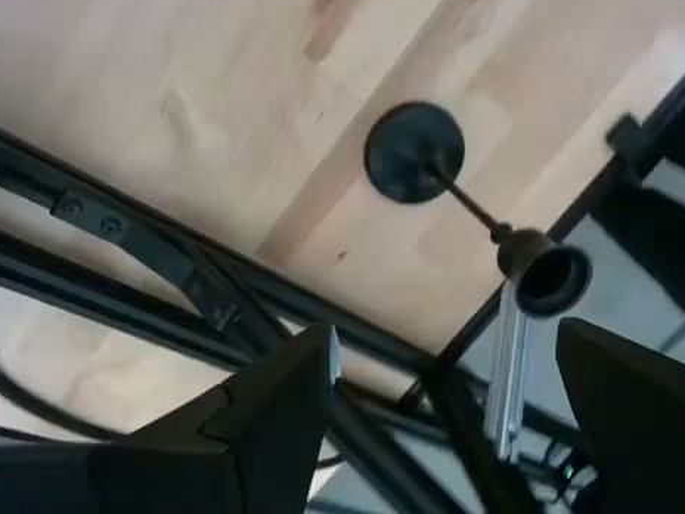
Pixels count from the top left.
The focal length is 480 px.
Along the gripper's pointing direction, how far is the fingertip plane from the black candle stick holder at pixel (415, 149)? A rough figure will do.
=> 8 in
